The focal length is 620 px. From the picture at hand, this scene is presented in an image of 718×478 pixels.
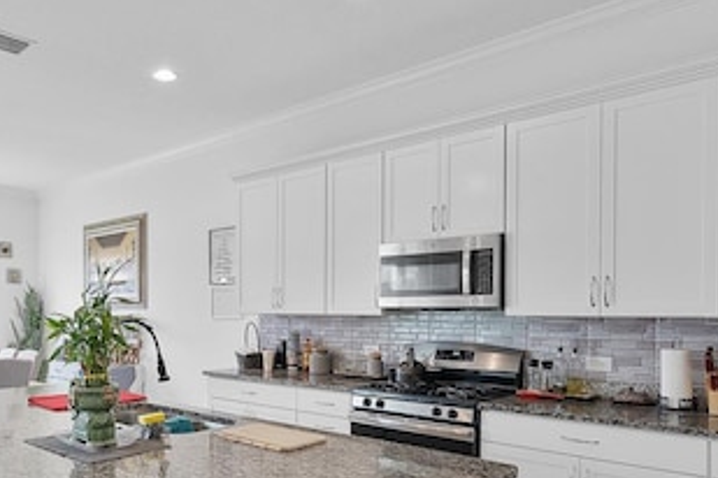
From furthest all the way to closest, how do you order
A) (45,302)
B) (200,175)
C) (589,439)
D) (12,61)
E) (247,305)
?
(45,302) → (200,175) → (247,305) → (12,61) → (589,439)

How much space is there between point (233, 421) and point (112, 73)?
2.50m

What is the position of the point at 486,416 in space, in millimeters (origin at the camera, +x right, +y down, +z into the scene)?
(579, 861, 3056)

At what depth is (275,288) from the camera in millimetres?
4291

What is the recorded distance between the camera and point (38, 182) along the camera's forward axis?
6.59 metres

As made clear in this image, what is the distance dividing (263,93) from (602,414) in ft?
9.28

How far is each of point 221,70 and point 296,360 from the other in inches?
81.3

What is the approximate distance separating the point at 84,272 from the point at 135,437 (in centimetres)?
492

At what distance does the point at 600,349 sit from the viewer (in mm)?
3399

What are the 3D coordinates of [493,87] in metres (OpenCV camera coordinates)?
(0.69, -0.82, 3.84)

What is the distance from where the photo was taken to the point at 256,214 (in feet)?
14.6

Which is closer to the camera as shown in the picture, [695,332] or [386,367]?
[695,332]

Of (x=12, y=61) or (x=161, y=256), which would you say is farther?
(x=161, y=256)

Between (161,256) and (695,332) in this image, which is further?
(161,256)

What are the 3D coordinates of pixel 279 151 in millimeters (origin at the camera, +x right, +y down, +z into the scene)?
(-638, -640, 4787)

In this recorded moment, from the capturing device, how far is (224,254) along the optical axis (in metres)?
5.04

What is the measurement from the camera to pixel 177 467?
5.19ft

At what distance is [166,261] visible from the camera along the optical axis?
18.0 ft

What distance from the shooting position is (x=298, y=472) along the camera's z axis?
5.28 ft

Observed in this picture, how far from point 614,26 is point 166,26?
2225 mm

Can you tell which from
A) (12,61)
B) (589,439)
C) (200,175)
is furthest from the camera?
(200,175)

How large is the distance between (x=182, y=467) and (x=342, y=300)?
8.03ft

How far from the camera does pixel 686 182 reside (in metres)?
3.01
